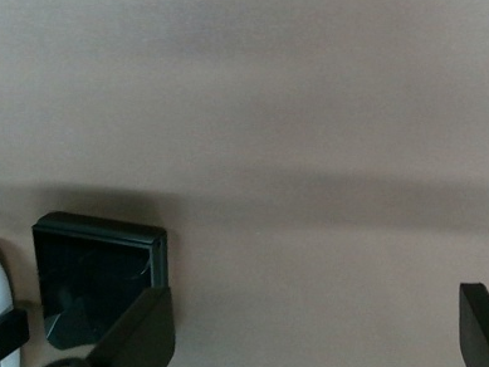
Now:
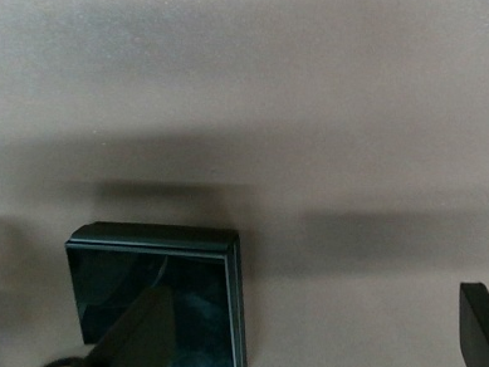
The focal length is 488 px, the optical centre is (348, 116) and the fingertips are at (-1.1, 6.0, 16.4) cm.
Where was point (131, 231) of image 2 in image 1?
[83, 222]
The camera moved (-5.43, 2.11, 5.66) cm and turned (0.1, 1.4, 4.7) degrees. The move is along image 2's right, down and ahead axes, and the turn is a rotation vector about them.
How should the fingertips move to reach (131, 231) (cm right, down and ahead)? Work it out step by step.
In image 1: (83, 222)
Lens distortion: small
Corrected for the turn = (83, 222) rotated by (-0.1, -1.4, -4.7) degrees = (77, 246)
Disparity in x = 77 − 131 = -54 px
Pixels from centre = 77 − 348 = -271 px
Depth = (focal length × move right − pixels from centre × move ahead) ÷ disparity = (488 × (-5.43) − (-271) × 5.66) ÷ (-54) = (-2649.84 − (-1533.86)) ÷ (-54) = -1115.98 ÷ (-54) = 20.7 cm
Right of the camera = (x − centre x) × depth ÷ focal length = (131 − 348) × 20.7 ÷ 488 = -9.2 cm
Down from the camera = (y − centre y) × depth ÷ focal length = (231 − 116) × 20.7 ÷ 488 = 4.9 cm
Offset = (right, down, depth) − fingertips = (-9.2, 4.9, 20.7) − (-1.1, 6.0, 16.4) = (-8.1, -1.1, 4.3) cm
Is that point where the fingertips would close? no
